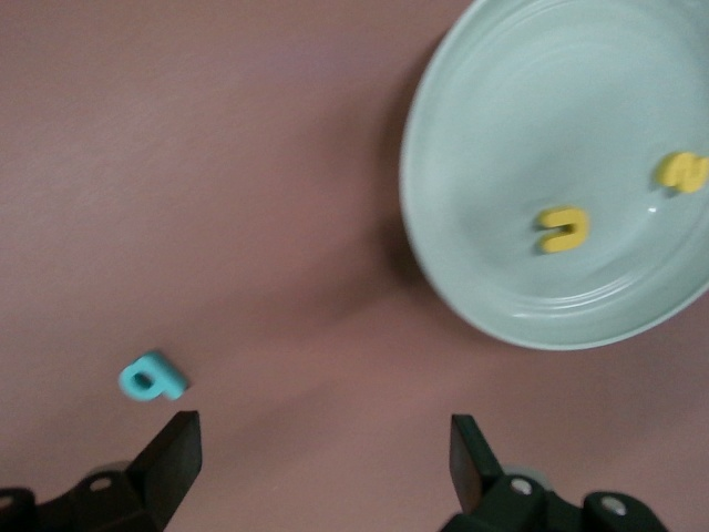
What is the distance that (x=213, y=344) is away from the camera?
0.807 ft

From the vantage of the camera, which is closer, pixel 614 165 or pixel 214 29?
pixel 214 29

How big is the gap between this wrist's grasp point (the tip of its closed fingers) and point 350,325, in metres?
0.090

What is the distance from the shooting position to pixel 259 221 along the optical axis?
227 millimetres

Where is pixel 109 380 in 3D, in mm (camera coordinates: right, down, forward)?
(-144, 66, 247)

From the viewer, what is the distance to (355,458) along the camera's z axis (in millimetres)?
280

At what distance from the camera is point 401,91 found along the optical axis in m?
0.213

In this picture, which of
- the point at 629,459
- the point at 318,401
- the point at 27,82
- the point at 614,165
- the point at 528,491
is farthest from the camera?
the point at 629,459

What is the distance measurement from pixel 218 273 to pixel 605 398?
260 millimetres

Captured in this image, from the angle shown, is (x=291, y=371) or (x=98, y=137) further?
(x=291, y=371)

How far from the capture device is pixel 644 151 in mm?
231

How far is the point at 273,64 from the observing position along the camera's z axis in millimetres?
204

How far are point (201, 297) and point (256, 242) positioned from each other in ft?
0.147

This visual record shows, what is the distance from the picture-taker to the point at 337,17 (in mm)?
200

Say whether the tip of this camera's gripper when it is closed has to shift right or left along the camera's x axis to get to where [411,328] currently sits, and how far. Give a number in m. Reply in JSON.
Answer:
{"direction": "right", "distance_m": 0.043}

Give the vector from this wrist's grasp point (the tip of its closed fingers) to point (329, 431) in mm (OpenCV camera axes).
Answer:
(-7, 44, 108)

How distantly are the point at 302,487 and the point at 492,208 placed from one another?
0.705ft

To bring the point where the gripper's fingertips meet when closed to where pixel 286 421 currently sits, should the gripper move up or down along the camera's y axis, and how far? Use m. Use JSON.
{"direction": "down", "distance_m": 0.036}

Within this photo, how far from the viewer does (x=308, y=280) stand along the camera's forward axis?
240 mm

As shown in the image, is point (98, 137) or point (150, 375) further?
point (150, 375)

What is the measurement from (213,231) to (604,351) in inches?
9.82

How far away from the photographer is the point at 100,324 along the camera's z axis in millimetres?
236

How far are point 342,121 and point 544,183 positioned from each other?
0.114 m

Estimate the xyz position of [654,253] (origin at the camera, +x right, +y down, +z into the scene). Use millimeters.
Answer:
(173, -8, 247)

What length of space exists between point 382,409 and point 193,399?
11.6 cm

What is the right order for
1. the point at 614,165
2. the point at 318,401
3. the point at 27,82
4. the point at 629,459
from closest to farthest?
1. the point at 27,82
2. the point at 614,165
3. the point at 318,401
4. the point at 629,459

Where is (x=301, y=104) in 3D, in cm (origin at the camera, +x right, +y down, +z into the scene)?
(-2.7, -8.0, 21.1)
